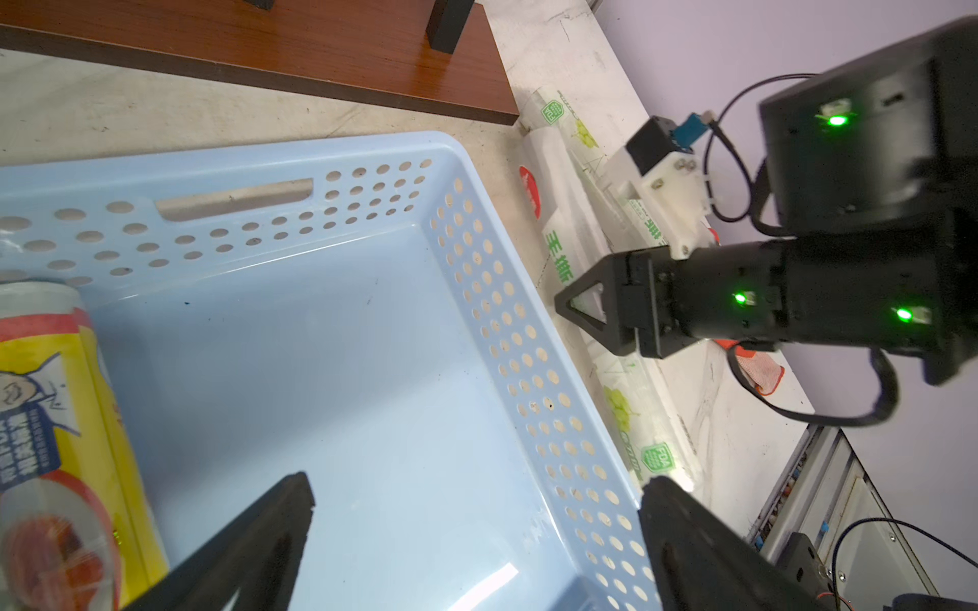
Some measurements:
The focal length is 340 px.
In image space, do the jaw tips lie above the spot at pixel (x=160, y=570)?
yes
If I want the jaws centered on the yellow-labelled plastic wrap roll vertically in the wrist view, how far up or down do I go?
5.1cm down
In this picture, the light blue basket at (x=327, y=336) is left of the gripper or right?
left
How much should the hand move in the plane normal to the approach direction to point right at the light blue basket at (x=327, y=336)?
10.2cm left and 3.4cm down
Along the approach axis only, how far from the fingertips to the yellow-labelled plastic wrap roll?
approx. 1.2cm
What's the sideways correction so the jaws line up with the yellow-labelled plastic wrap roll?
15.0cm left
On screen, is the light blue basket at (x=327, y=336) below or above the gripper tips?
above
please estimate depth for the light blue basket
approx. 22.7cm
